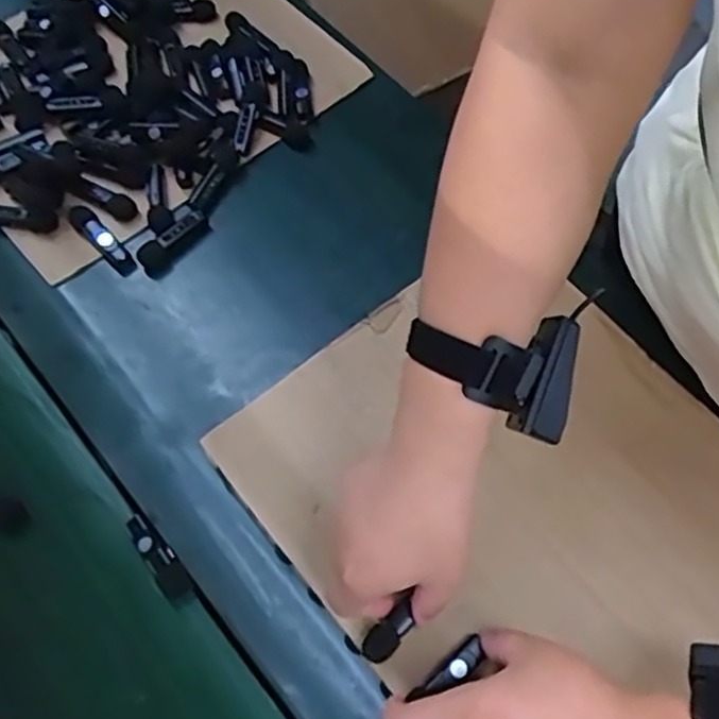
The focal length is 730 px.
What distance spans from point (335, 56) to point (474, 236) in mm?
435

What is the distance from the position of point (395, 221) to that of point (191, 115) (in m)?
0.217

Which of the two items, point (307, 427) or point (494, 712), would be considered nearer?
point (494, 712)

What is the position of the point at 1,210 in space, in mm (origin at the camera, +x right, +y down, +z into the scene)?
(-290, -123, 627)

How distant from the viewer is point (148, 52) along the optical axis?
0.701 m

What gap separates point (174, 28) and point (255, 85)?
0.127 meters

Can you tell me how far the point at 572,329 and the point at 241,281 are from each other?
30.0cm

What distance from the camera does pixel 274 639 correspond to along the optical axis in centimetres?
50.2

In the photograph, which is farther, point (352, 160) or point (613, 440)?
point (352, 160)

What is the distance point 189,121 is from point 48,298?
0.200 m

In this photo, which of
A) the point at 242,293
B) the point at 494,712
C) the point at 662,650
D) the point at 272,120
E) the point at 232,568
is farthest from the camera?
the point at 272,120

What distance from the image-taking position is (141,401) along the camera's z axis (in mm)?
573

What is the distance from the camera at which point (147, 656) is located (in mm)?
503

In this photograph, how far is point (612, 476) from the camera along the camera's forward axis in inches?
20.68

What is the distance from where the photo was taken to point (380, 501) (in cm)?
40.3

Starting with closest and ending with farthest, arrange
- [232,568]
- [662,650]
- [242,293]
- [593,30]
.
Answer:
[593,30], [662,650], [232,568], [242,293]

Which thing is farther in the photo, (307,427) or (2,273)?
(2,273)

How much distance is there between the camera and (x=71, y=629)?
0.510 meters

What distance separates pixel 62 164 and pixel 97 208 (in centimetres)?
4.6

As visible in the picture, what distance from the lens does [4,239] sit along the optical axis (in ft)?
2.090

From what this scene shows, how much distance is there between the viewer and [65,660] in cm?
50.2

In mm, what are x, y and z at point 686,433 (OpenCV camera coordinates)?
(247, 56, 531)

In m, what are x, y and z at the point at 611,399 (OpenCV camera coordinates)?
(0.191, 0.030, 0.538)
